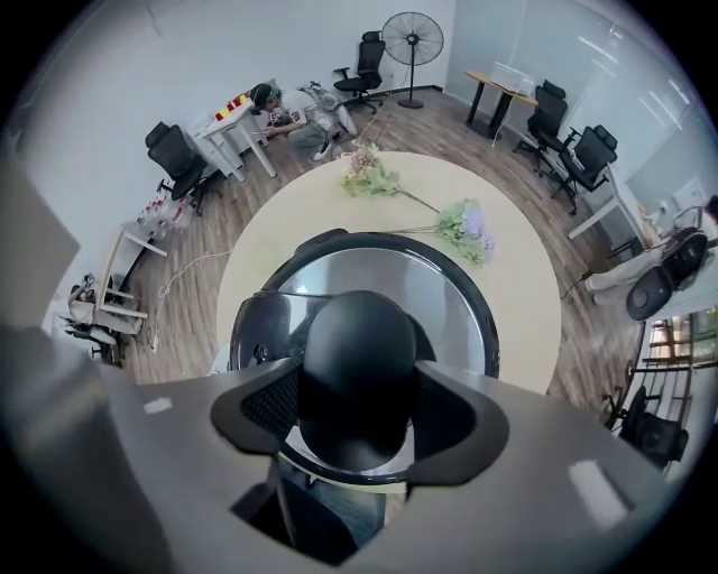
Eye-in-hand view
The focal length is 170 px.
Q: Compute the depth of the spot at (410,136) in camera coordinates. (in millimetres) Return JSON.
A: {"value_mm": 1622}
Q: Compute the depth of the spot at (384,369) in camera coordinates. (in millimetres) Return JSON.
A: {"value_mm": 84}
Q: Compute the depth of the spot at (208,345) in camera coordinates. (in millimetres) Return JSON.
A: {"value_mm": 1170}
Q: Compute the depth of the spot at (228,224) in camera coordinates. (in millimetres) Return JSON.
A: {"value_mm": 1530}
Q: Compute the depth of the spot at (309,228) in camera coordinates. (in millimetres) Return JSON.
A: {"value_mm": 458}
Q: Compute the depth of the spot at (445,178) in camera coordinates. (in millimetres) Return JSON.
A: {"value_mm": 461}
